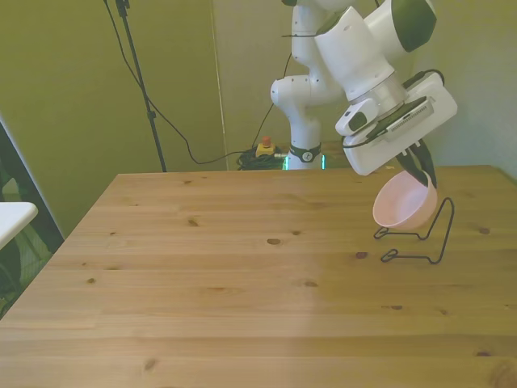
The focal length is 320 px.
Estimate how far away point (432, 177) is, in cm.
57.5
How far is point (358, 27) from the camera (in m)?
0.492
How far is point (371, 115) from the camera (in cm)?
52.5
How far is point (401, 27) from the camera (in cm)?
52.4
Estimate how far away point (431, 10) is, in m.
0.514
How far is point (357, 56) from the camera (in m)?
0.497
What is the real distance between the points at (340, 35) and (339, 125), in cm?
14.4
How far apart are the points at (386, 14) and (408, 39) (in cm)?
5.5
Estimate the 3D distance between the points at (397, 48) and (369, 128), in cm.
14.9
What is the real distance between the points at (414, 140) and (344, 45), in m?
0.202
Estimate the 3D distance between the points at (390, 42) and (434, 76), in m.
0.094
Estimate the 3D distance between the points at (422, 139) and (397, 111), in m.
0.078
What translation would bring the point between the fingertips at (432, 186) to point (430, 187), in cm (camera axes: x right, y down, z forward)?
-0.9, 0.2, -1.1
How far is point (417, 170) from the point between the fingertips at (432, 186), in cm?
5.0
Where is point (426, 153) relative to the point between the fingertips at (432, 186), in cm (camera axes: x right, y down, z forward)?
-2.5, -5.8, -2.5
